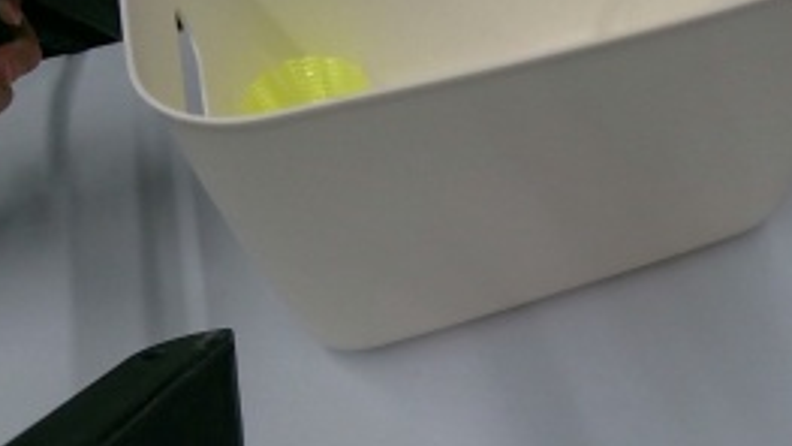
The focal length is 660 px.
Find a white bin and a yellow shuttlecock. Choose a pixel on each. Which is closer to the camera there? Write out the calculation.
White bin: at (576, 134), depth: about 21.0 cm
Yellow shuttlecock: at (308, 79), depth: about 31.5 cm
Depths: 21.0 < 31.5
Answer: white bin
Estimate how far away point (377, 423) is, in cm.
28.0
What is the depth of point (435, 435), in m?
0.28
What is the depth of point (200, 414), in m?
0.08
